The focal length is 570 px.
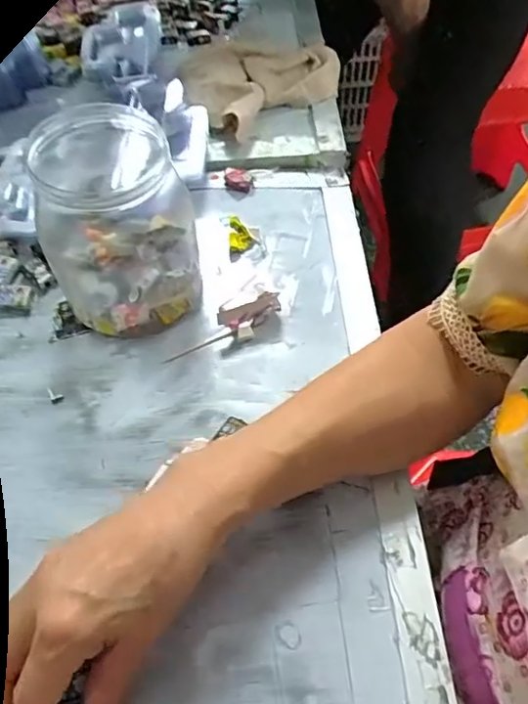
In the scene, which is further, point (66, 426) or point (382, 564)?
point (66, 426)

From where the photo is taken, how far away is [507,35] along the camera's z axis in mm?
808

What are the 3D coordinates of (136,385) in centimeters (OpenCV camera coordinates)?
(-8.8, 2.3, 38.9)

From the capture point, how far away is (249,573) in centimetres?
32.4

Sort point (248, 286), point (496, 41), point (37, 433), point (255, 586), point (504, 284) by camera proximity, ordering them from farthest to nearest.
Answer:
point (496, 41)
point (248, 286)
point (37, 433)
point (255, 586)
point (504, 284)

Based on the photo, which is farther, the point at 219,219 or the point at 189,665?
the point at 219,219

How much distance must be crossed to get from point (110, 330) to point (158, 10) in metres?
0.430

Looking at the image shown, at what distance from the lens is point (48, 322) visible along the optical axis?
41.6 centimetres

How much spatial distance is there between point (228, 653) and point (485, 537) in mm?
167

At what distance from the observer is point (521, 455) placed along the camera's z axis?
252 mm

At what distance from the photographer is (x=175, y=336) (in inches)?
16.11

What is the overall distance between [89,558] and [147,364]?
0.157 m

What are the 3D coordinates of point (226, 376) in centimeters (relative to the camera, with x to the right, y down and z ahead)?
(-2.6, 1.7, 39.5)

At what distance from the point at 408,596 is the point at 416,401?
0.110 metres

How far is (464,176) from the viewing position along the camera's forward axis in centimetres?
105.7

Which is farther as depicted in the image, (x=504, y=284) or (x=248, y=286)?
(x=248, y=286)

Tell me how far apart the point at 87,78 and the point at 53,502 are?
1.403 feet

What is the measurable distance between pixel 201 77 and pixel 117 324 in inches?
11.44

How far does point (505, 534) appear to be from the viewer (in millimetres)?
314

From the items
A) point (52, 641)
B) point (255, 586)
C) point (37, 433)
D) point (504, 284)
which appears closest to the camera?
point (52, 641)

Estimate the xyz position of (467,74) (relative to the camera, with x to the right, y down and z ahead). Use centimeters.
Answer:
(30.5, -41.5, 84.6)

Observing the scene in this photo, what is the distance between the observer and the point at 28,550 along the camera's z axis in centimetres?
33.9

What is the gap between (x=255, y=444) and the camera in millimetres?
305
